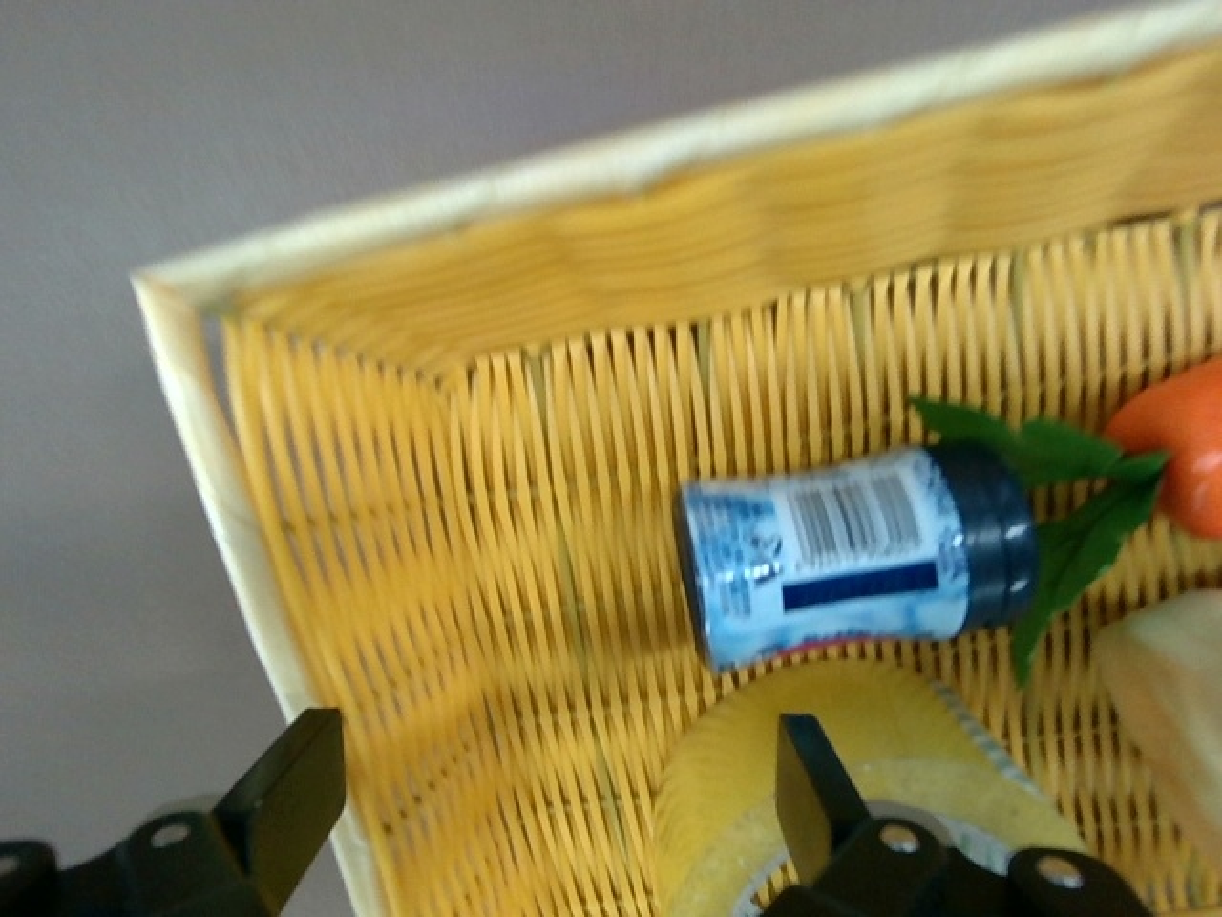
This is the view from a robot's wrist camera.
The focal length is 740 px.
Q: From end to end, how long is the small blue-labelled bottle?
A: Estimated 77 mm.
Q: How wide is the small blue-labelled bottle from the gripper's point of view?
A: The small blue-labelled bottle: about 41 mm.
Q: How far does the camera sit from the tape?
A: 174 mm from the camera.
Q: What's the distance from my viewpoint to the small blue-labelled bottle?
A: Approximately 163 mm.
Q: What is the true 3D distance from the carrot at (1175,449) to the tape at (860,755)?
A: About 104 mm, straight-line.
